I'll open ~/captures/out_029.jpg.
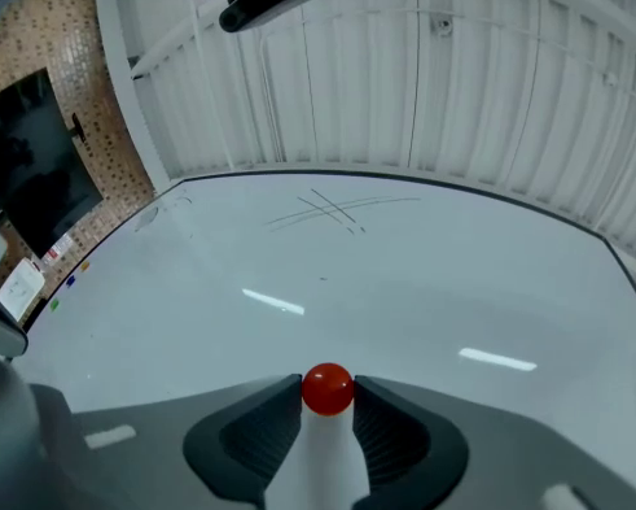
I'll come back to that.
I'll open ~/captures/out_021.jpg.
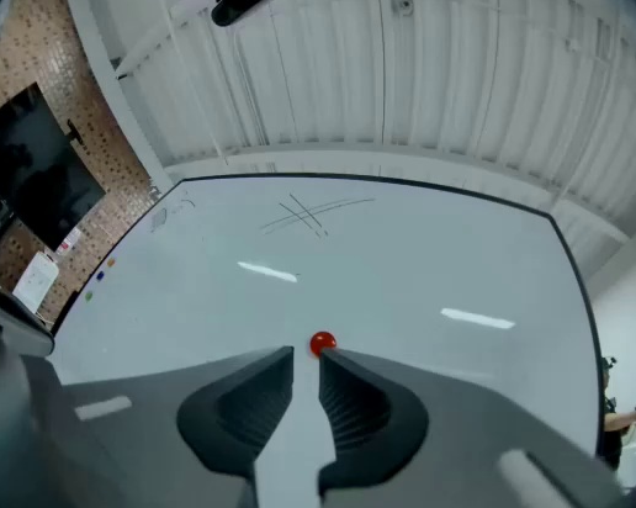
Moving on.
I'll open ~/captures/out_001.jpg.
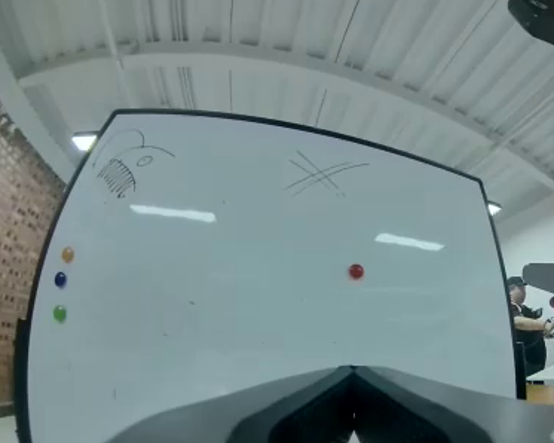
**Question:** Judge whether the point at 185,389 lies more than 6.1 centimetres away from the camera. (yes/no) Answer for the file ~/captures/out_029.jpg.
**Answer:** yes

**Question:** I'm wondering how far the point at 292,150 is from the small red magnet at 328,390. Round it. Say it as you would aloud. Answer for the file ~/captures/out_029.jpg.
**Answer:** two hundred one centimetres

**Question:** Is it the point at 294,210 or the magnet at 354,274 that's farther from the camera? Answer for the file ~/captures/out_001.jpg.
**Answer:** the point at 294,210

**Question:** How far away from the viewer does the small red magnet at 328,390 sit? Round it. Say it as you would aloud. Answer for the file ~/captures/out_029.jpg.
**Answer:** nine centimetres

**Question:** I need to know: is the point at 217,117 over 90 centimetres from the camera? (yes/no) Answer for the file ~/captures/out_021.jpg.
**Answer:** yes

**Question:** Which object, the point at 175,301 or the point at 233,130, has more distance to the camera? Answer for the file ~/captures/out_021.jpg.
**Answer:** the point at 233,130

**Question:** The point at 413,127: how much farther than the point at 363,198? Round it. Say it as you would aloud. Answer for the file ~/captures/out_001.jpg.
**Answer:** one hundred thirty-four centimetres

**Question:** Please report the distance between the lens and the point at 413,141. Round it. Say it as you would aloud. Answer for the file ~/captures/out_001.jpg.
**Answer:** two hundred one centimetres

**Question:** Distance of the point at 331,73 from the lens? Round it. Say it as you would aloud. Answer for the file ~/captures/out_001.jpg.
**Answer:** one hundred fifty-three centimetres

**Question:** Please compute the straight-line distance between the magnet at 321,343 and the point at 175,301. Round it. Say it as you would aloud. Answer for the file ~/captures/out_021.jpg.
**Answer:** twenty-six centimetres

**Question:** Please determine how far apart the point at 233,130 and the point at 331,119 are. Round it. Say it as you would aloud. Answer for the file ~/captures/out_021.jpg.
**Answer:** one hundred nine centimetres

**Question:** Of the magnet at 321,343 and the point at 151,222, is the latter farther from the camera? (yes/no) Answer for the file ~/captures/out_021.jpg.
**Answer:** yes

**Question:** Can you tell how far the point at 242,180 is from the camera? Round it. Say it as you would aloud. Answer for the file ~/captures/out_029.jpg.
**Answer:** forty-eight centimetres

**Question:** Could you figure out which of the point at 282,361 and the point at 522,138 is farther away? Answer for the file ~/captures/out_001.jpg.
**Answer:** the point at 522,138

